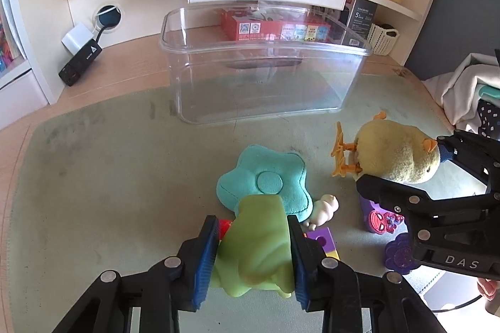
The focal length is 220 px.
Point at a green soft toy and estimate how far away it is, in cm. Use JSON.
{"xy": [254, 250], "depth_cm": 8.4}
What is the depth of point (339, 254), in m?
0.166
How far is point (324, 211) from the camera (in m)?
0.169
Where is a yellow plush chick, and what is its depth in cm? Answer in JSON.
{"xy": [389, 150], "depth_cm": 12.4}
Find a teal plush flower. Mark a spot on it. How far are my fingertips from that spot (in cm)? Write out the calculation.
Where the fingertips would meet: pixel (250, 222), depth ~ 13.1 cm
Teal plush flower: pixel (262, 170), depth ~ 17.7 cm
Forward = object depth - fingertip depth = 17.7 - 13.1 = 4.6 cm
Right of the fingertips ~ 1.0 cm
Down from the fingertips ~ -3.0 cm
Distance = sqrt(forward**2 + right**2 + down**2) = sqrt(4.6**2 + 1.0**2 + (-3.0)**2) = 5.6 cm
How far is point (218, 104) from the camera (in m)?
0.220
